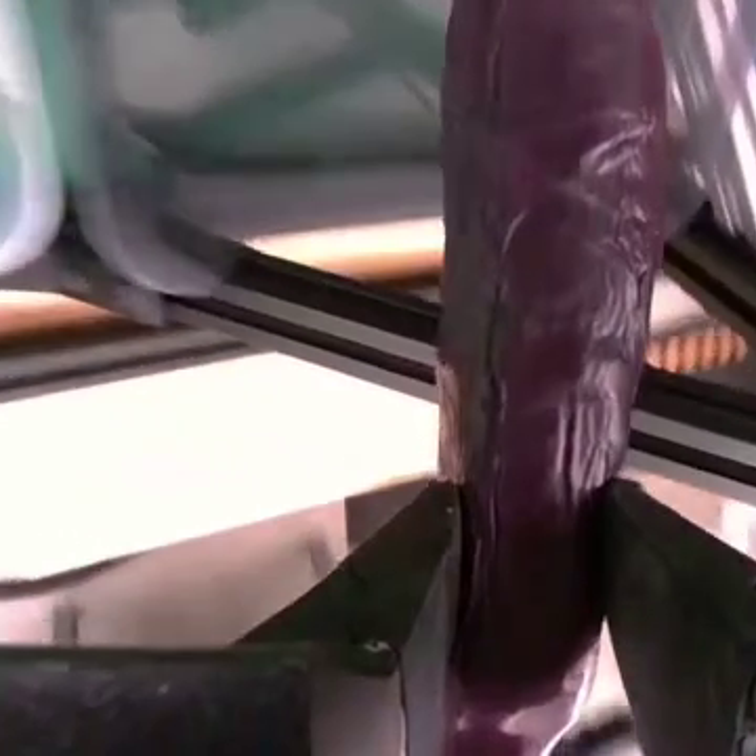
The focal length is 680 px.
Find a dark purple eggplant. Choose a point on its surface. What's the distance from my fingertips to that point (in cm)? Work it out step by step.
Where the fingertips would meet: at (514, 504), depth ≈ 11.0 cm
Dark purple eggplant: at (551, 253), depth ≈ 8.9 cm
Ahead = object depth − fingertip depth = 8.9 − 11.0 = -2.1 cm
Right of the fingertips ≈ 0.3 cm
Down from the fingertips ≈ -3.6 cm
Straight-line distance = √(ahead² + right² + down²) = √((-2.1)² + 0.3² + (-3.6)²) = 4.2 cm
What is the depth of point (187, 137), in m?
0.233
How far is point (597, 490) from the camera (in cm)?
9.5
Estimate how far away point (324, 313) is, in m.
0.192
